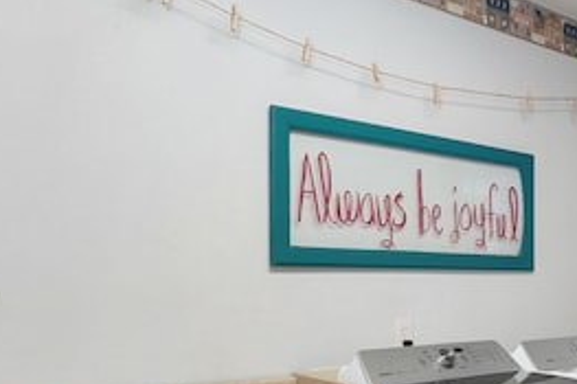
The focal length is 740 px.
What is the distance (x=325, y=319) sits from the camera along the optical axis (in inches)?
89.4

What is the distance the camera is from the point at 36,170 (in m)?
1.88

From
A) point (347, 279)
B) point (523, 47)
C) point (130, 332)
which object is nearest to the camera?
point (130, 332)

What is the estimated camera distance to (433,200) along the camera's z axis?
2.54m

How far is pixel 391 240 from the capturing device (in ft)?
7.98

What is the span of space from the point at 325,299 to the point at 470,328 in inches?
25.5

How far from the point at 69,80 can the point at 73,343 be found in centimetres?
63

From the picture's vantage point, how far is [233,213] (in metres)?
2.14

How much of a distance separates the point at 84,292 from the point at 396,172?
1.06 m

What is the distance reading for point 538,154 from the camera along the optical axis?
2891 mm

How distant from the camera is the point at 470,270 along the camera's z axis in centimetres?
261

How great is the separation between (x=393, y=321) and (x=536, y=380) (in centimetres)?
52

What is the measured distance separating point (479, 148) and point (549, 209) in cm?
49

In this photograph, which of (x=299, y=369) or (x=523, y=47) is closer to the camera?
(x=299, y=369)

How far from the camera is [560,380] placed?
2.09 m

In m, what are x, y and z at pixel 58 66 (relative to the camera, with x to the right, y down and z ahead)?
(-0.53, -0.28, 1.93)

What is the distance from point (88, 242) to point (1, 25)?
52 cm

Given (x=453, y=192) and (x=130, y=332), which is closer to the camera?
(x=130, y=332)

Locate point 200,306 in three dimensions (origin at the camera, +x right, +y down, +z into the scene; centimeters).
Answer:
(-23, 31, 206)

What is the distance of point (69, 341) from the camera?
187 cm

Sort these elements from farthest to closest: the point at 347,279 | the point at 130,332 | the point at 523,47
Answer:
1. the point at 523,47
2. the point at 347,279
3. the point at 130,332

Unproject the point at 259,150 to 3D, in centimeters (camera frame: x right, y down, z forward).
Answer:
(-7, -11, 220)

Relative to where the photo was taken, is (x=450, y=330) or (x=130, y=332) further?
(x=450, y=330)
